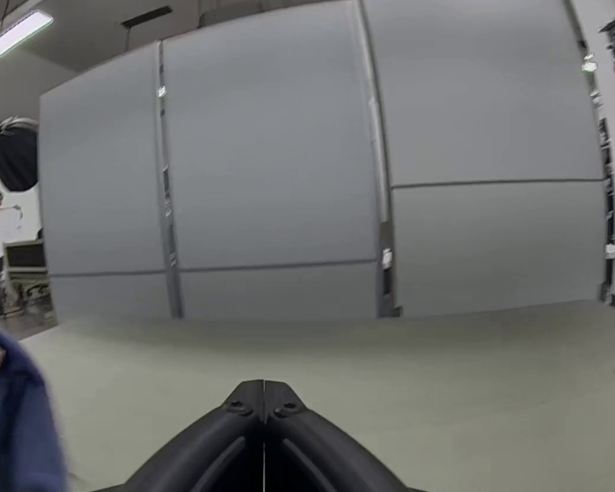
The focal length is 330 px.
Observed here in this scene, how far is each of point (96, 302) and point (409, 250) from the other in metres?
1.68

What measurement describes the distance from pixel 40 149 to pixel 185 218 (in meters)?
1.19

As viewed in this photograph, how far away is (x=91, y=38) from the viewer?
18.519ft

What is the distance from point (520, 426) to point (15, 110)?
906.7 cm

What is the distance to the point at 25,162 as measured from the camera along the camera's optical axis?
2462 mm

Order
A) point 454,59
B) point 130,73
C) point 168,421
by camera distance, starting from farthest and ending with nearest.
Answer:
point 130,73 → point 454,59 → point 168,421

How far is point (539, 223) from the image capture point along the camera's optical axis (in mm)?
1333

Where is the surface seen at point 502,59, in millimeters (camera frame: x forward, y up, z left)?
(1267, 862, -948)

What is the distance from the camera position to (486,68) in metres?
1.28

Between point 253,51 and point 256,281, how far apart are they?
1.09 m

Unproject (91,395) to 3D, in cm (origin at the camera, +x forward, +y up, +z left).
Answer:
(58.4, -33.4, 46.5)

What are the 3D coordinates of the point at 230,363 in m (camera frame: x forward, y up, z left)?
(0.777, -0.292, 0.185)

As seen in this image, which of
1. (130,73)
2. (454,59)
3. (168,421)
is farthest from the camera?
(130,73)

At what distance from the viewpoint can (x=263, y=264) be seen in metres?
1.51

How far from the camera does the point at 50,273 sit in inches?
66.10

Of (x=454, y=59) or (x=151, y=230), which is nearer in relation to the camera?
(x=454, y=59)

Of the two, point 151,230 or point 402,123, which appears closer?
point 402,123

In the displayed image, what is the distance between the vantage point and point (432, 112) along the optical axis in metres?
1.34

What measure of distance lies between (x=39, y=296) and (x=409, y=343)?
516.4 cm

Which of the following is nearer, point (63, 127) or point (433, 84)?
point (433, 84)

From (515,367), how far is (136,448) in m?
0.77

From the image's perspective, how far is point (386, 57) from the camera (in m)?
1.33

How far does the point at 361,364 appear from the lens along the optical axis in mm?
748
